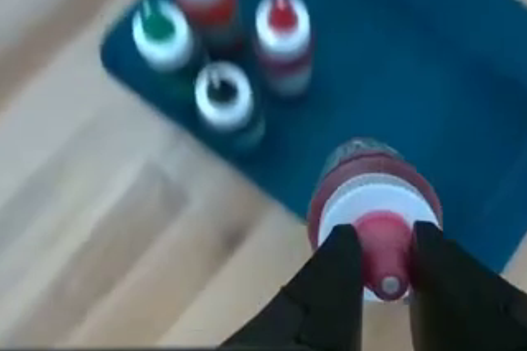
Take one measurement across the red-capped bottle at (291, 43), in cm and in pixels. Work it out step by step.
Actual span: about 2.9 cm
Endpoints: (256, 43), (312, 43)
Span in pixels = 312 - 256 = 56 px
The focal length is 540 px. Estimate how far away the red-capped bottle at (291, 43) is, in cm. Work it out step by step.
Depth = focal length * actual span / span in pixels = 540 * 2.9 / 56 = 28.0 cm
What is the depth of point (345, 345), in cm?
6.3
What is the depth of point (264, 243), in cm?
35.0
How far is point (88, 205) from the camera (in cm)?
34.2
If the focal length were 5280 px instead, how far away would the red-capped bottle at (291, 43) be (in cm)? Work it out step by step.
Depth = focal length * actual span / span in pixels = 5280 * 2.9 / 56 = 273.4 cm
